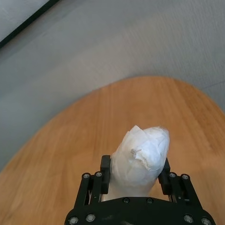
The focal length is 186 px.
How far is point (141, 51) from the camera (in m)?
0.462
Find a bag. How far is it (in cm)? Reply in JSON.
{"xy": [143, 150], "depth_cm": 12.7}
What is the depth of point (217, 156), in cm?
22.5
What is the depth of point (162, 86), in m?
0.395
